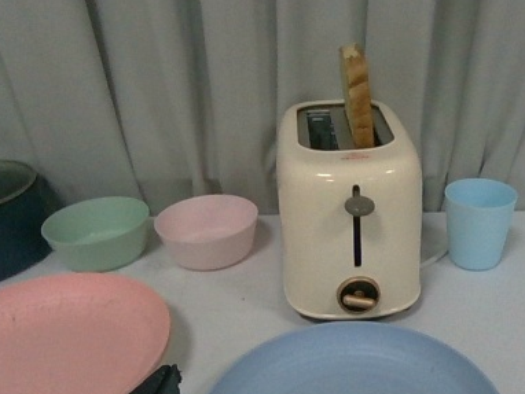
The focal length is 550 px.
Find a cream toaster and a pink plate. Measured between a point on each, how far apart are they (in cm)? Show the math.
Cream toaster: at (349, 201), depth ≈ 44.2 cm
Pink plate: at (15, 369), depth ≈ 46.8 cm
Difference across the image ≈ 32.1 cm
Depth difference = 46.8 - 44.2 = 2.6 cm
Total distance = sqrt(difference across the image^2 + depth difference^2) = sqrt(32.1^2 + 2.6^2) = 32.2 cm
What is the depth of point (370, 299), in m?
0.491
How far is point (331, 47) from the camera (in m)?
0.597
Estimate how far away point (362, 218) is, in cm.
45.9
